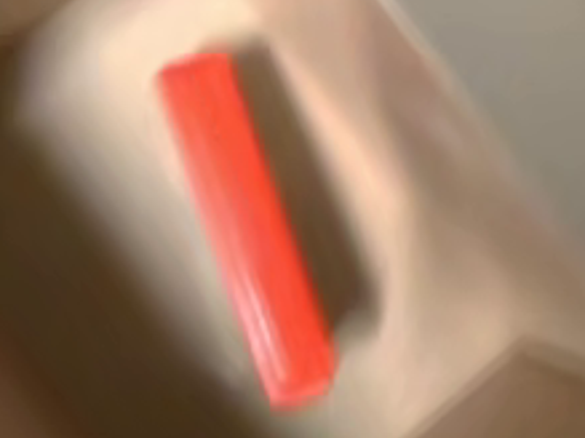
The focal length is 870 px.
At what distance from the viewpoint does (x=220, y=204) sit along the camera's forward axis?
10.08 inches

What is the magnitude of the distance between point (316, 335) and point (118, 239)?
0.249ft

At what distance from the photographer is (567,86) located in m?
0.239

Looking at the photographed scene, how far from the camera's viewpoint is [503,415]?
0.857ft

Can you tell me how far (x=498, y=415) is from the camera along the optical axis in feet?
0.868

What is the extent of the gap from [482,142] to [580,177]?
0.032 meters

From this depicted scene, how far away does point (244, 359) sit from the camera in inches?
11.48

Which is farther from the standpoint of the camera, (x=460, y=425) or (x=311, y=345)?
(x=460, y=425)

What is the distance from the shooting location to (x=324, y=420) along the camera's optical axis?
295 millimetres

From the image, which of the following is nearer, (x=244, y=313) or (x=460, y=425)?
(x=244, y=313)

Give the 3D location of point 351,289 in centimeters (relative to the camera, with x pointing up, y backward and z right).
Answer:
(-2.4, -29.4, 2.1)

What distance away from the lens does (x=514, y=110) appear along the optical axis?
0.704ft

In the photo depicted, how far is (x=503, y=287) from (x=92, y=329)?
0.447ft

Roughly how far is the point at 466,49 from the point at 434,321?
116 millimetres

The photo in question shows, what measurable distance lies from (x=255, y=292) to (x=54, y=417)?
8.0cm

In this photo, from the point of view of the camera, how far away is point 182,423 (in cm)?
29.0

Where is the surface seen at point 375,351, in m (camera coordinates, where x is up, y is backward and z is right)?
(-0.045, -0.296, 0.029)

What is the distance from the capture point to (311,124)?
29.3 cm

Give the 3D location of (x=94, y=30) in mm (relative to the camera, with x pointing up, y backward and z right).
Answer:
(61, -284, -63)

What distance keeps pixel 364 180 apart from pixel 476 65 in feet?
0.291
